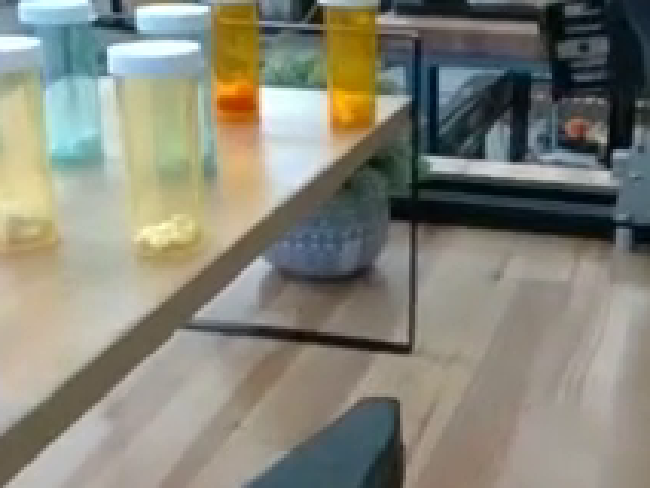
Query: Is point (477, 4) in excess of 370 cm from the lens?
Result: no
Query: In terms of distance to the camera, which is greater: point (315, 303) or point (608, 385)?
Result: point (315, 303)
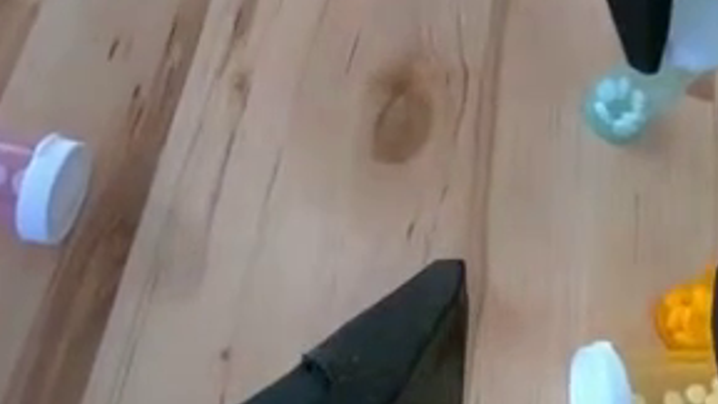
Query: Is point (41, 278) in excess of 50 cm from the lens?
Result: no
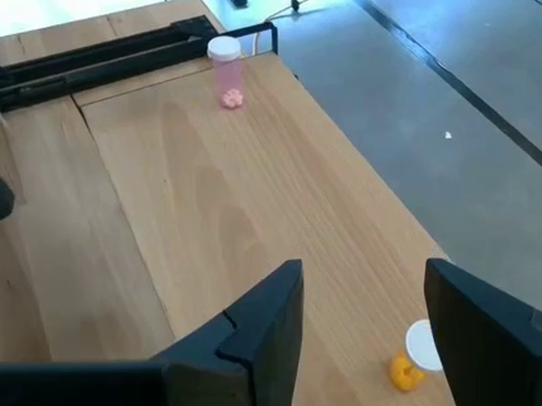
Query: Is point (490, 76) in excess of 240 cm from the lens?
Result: no
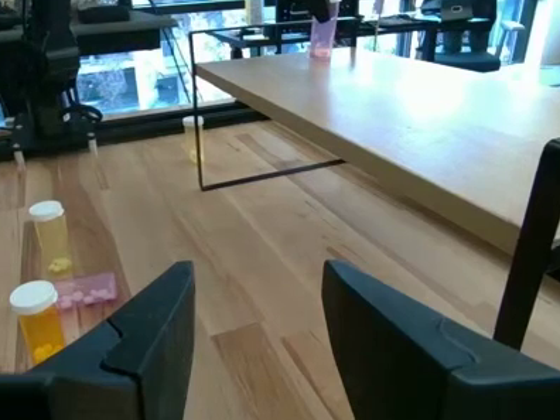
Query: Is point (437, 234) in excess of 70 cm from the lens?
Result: no
